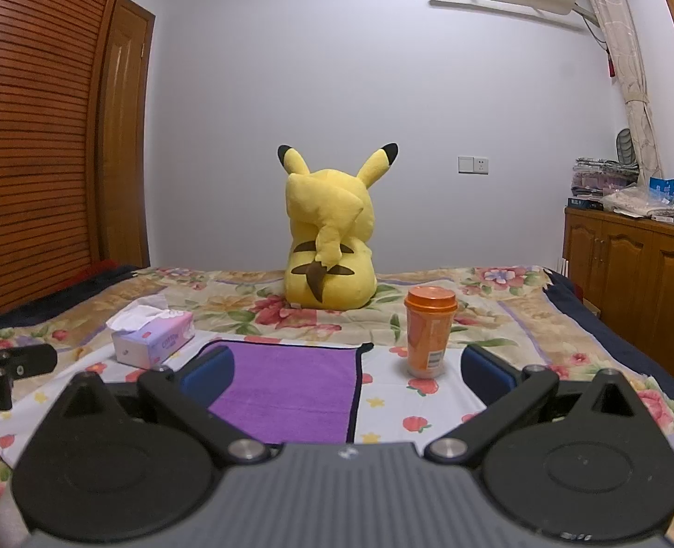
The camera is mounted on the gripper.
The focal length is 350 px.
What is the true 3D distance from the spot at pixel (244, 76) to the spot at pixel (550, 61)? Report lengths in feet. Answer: 6 feet.
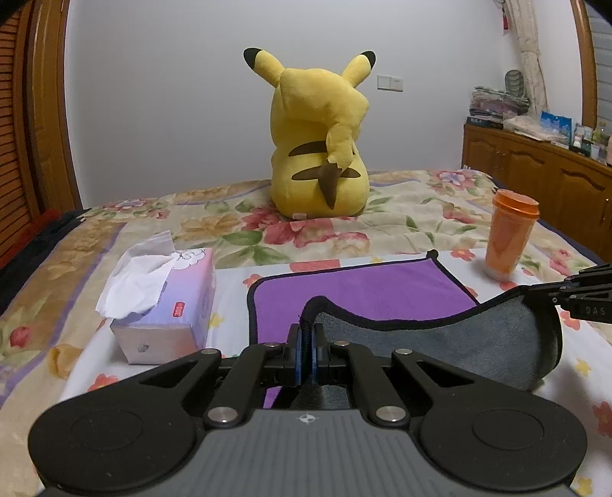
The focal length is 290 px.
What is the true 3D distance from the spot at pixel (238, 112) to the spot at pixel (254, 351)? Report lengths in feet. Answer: 5 feet.
